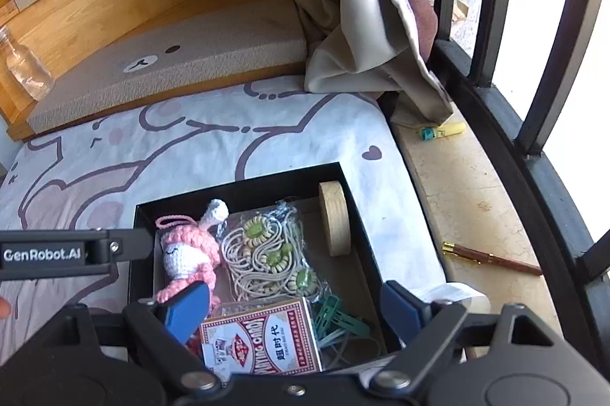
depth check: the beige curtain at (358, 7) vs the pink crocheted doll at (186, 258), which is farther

The beige curtain.

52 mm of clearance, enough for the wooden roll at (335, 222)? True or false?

True.

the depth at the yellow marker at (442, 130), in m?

0.455 m.

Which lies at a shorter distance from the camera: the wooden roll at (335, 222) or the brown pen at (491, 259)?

The wooden roll.

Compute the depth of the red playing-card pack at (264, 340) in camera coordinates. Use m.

0.226 m.

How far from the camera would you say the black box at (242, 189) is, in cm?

29.8 cm.

